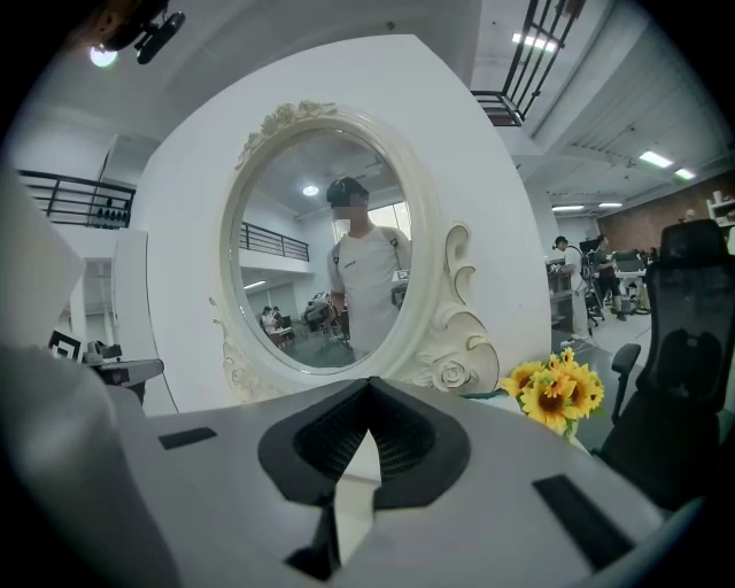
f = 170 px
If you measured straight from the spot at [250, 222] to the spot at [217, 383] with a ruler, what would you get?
50.2 centimetres
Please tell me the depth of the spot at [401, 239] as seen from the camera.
29.2 centimetres
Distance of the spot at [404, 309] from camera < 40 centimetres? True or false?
True
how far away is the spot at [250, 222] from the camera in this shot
37.7 centimetres
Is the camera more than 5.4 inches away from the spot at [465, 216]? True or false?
True
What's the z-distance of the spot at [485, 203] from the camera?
25.8 centimetres
